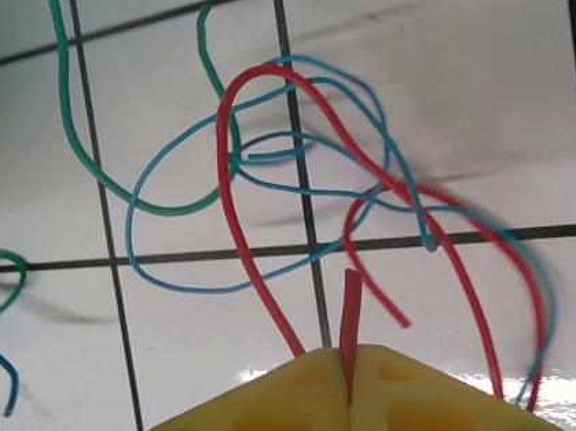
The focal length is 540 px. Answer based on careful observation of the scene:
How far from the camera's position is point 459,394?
72 mm

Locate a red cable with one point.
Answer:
[349,309]

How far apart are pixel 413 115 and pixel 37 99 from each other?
0.583 feet

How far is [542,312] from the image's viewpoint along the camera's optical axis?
17.4cm

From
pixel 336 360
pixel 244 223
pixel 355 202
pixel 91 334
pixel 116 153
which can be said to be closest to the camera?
pixel 336 360

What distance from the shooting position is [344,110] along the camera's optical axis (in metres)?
0.193

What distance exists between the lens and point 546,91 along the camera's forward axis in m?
0.162

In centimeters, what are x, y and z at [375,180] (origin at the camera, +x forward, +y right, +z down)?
(19.2, 3.2, -1.3)

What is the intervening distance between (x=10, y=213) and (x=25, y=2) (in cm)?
10.1

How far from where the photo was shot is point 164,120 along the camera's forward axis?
229mm

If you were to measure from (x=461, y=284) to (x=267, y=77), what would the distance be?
0.104 meters

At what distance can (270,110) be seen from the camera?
0.207 metres

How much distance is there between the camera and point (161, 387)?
252 millimetres

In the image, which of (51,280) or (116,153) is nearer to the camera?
(116,153)

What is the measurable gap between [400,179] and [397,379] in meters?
0.115

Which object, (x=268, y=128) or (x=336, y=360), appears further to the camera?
(x=268, y=128)

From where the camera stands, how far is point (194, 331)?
239 millimetres

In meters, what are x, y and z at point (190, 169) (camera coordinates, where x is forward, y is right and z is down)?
(0.227, -0.040, -0.019)
